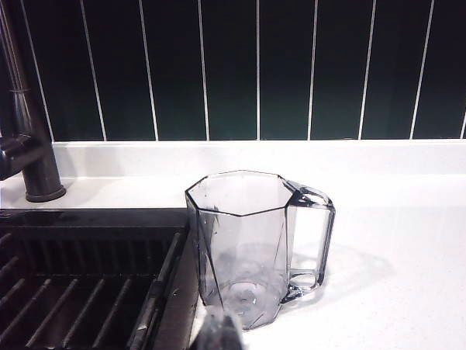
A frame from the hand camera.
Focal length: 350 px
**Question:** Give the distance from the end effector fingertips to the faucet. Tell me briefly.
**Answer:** 0.429 meters from the fingertips.

